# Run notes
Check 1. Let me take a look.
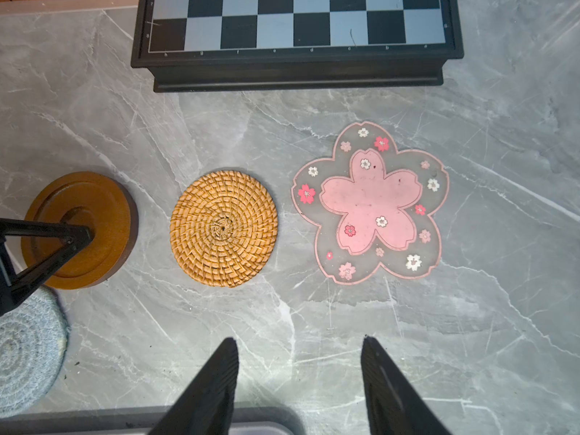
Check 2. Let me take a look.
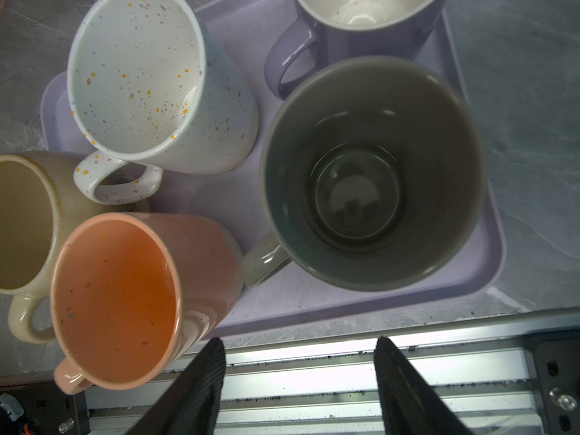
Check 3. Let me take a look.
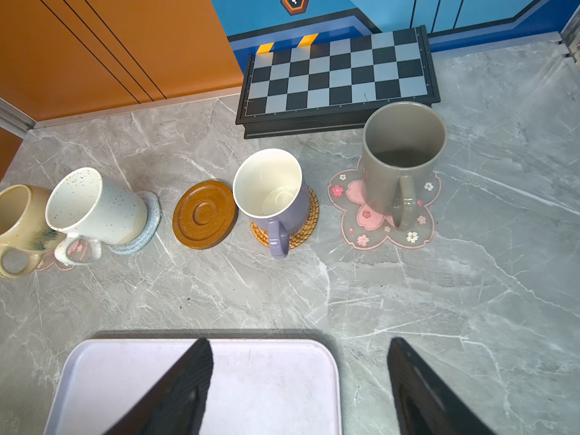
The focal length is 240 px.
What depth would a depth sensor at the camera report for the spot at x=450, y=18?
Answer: 388 millimetres.
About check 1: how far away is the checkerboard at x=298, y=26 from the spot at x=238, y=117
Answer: 102 millimetres.
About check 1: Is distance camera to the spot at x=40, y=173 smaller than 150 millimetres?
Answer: No.
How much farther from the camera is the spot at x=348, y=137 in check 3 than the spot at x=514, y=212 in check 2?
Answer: 222 millimetres.
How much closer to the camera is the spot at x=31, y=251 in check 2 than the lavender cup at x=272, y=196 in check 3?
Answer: 180 millimetres.
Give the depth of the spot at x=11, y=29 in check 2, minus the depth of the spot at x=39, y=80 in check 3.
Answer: -262 millimetres.
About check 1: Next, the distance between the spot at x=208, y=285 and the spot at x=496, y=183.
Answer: 295 millimetres.
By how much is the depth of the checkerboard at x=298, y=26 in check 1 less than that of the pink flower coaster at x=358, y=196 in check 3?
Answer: 119 millimetres.
